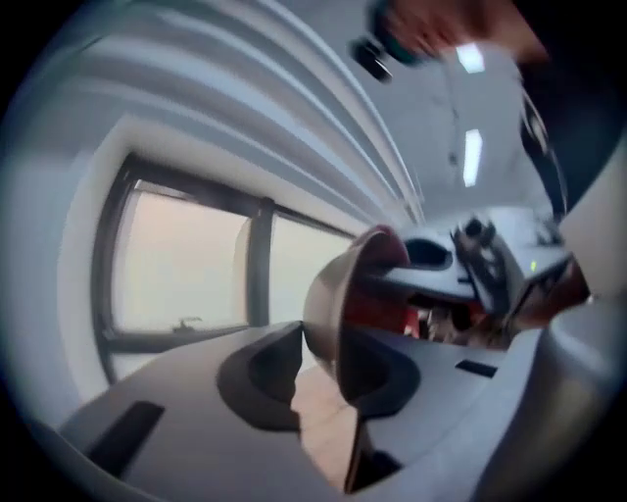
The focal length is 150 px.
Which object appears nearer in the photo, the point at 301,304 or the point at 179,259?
the point at 179,259

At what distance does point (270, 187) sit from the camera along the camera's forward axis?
31.89 inches

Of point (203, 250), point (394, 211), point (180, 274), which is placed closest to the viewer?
point (180, 274)

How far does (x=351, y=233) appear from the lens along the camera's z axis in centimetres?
164.9

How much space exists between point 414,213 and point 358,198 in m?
0.841

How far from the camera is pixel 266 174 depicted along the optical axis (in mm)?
719

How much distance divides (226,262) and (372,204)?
137.4 centimetres

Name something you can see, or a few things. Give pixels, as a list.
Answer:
- bowl [337, 293]

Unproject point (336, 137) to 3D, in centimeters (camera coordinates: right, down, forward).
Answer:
(12.1, -60.5, 67.8)

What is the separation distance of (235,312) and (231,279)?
0.199 m

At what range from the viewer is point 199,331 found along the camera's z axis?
62.3 centimetres

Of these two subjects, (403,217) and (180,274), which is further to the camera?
(403,217)

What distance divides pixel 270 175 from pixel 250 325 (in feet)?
2.848

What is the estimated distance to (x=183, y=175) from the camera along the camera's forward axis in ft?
2.032

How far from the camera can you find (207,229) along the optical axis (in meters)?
0.747

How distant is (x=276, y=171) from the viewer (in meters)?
0.770

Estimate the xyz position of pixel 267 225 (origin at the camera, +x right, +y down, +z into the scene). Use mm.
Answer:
(-305, -167, 948)

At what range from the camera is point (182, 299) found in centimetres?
60.6
